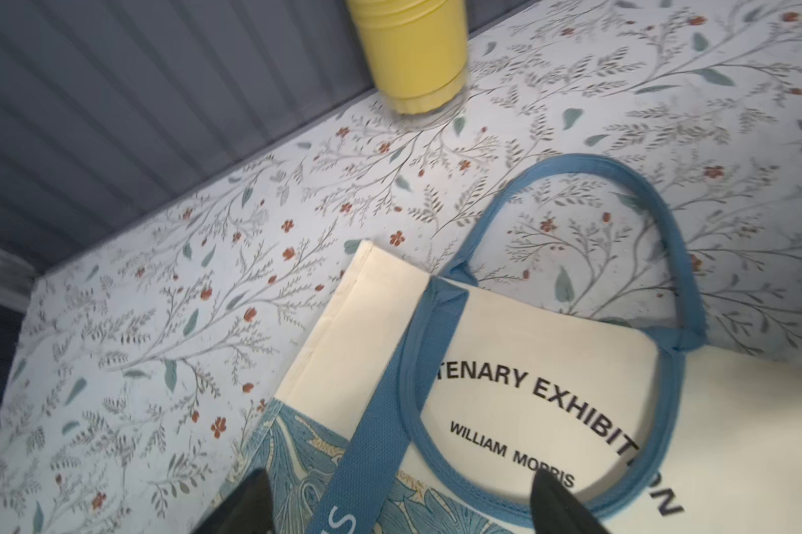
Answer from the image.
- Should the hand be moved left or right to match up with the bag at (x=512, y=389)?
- Right.
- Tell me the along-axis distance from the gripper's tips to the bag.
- 133 millimetres.
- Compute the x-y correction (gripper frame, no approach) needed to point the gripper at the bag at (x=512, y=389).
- 84 millimetres right, then 86 millimetres down.
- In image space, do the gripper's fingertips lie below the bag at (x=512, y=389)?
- Yes.
